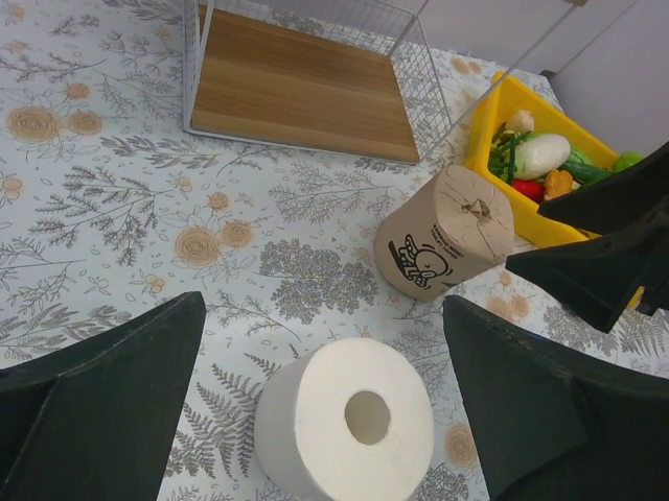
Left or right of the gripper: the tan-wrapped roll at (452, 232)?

Right.

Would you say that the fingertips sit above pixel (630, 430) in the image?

Yes.

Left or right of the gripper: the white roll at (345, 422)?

Right.

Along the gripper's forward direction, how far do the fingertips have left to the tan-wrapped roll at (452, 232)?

17.0 centimetres.

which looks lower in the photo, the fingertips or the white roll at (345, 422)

The white roll at (345, 422).

